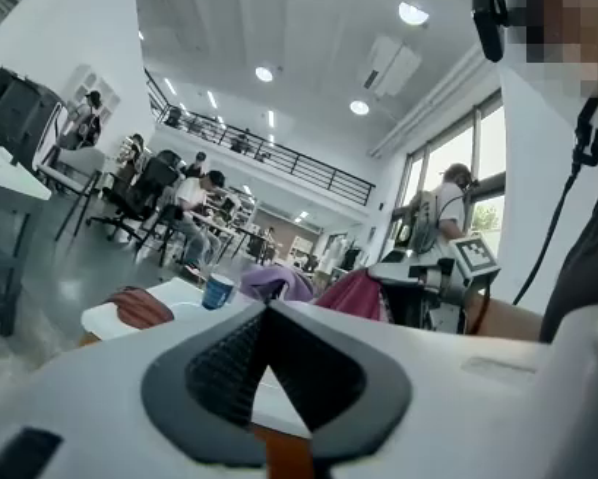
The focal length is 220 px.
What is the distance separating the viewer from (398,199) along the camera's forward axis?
6.073m

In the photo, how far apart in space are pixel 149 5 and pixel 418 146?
30.816ft

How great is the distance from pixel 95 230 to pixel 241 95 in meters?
6.758

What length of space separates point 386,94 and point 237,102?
4889mm

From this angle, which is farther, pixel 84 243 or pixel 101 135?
pixel 101 135

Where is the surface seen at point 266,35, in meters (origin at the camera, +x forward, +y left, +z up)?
(4.496, 0.719, 5.661)

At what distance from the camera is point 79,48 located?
1.471 meters

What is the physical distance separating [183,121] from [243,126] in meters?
2.169

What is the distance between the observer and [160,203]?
2.142 m

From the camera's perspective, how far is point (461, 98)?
3457 millimetres

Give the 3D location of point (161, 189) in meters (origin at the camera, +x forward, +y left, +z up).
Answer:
(2.137, 1.546, 0.529)

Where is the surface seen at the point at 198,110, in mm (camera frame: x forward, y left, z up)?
(6569, 3635, 4681)

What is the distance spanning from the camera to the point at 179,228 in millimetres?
2060

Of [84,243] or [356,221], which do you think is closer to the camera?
[84,243]

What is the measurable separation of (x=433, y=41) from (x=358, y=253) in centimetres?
534.4

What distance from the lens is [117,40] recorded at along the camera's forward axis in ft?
6.550

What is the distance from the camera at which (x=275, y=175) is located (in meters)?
6.642

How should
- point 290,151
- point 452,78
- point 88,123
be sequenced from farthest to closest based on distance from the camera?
1. point 290,151
2. point 452,78
3. point 88,123

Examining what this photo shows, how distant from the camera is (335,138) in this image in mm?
7200

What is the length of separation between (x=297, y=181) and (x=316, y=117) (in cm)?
248.3

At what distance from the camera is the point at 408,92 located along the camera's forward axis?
4.815m

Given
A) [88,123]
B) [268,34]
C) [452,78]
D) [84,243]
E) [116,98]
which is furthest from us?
[268,34]
